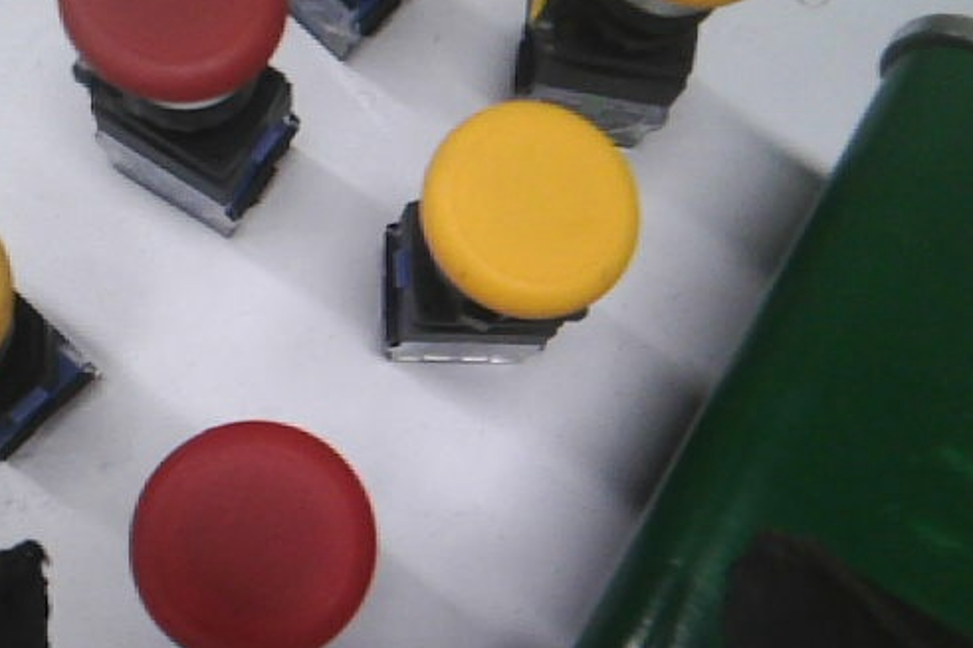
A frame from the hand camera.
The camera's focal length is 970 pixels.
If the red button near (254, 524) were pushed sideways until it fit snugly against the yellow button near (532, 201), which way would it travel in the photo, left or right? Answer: right
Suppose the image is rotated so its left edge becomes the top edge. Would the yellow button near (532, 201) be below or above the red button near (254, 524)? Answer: below
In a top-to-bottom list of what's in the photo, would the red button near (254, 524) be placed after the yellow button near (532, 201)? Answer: yes
